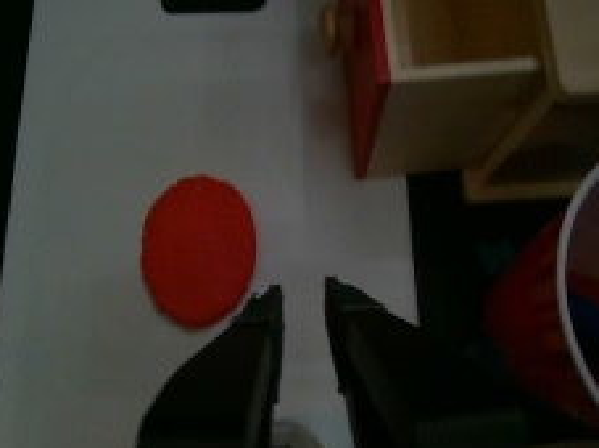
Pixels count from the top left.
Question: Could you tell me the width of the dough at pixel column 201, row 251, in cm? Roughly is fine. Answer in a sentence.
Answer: To fit around the dough at pixel column 201, row 251, the fingers should spread 7 centimeters.

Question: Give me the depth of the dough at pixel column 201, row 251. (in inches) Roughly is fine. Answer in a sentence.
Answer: From where the picture was taken, the dough at pixel column 201, row 251 is about 9 inches away.

